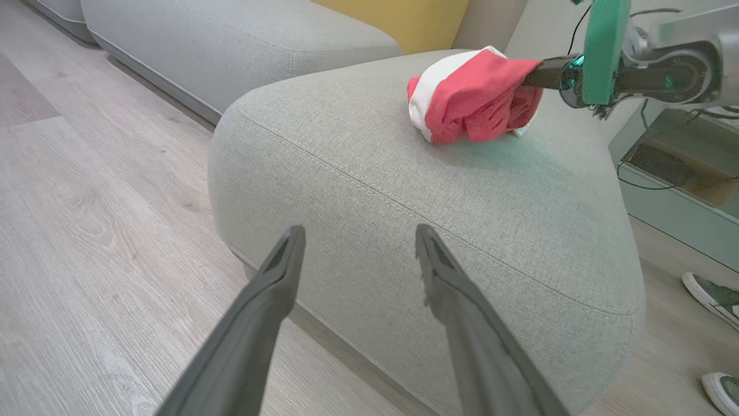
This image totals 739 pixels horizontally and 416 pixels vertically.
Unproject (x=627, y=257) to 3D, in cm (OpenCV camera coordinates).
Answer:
(26.8, 6.1, 28.0)

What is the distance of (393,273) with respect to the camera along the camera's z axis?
0.28 metres

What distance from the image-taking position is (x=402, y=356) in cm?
32.1

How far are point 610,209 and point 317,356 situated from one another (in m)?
0.47

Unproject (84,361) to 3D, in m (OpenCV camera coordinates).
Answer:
(-0.409, 0.236, 0.381)

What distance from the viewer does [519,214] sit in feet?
0.92

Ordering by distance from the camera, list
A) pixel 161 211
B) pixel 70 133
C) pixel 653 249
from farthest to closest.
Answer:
1. pixel 653 249
2. pixel 70 133
3. pixel 161 211

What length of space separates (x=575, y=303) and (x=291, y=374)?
15.82 inches

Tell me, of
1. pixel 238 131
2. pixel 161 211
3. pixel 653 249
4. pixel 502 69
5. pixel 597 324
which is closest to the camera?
pixel 597 324

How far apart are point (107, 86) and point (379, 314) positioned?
49.71 inches

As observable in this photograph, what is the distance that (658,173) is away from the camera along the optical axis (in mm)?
1080

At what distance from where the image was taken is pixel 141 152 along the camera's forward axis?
2.451 ft

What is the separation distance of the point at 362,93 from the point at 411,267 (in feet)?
0.83

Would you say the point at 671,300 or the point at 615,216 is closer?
the point at 615,216

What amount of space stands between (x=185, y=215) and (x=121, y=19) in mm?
813

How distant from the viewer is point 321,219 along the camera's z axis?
12.14 inches

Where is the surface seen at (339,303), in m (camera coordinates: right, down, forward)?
(-0.034, 0.128, 0.344)

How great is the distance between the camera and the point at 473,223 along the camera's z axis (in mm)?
271

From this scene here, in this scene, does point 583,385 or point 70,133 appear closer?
point 583,385

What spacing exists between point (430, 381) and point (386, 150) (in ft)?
0.87

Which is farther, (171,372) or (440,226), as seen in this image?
(171,372)

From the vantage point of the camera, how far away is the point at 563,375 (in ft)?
0.82

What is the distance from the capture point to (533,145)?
400 millimetres
